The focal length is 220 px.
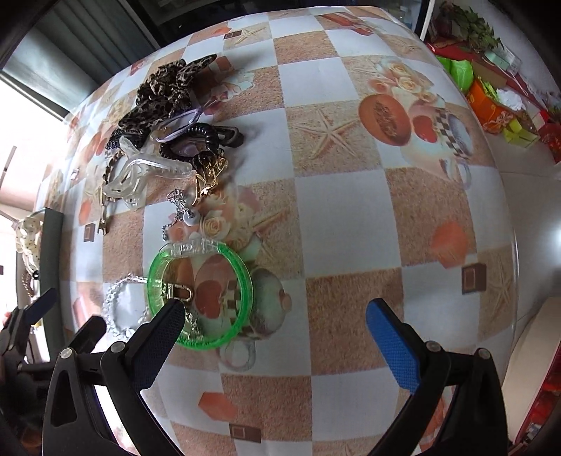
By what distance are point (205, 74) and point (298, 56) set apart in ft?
0.34

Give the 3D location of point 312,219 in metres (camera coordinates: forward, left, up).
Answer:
(0.135, -0.024, 0.013)

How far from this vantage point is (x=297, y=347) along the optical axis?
125mm

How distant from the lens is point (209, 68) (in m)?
0.18

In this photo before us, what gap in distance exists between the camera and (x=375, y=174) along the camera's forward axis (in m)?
0.13

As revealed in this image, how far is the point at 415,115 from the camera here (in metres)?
0.12

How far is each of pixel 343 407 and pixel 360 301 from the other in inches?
3.13

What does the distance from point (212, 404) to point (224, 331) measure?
0.225 feet

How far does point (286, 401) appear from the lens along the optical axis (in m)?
0.12

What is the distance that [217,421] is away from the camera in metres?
0.12

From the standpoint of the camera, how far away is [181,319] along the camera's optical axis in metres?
0.10

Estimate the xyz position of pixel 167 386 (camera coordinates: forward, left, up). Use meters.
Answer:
(0.134, 0.091, -0.124)

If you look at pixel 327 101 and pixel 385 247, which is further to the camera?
pixel 327 101

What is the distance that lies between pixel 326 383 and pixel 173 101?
255 millimetres

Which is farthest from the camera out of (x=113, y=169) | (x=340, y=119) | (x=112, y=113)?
(x=112, y=113)

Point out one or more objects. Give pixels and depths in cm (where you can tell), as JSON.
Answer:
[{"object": "translucent green bangle", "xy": [199, 296]}, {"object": "checkered tabletop", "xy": [350, 218], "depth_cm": 13.0}]

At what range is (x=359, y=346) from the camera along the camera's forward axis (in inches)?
4.61
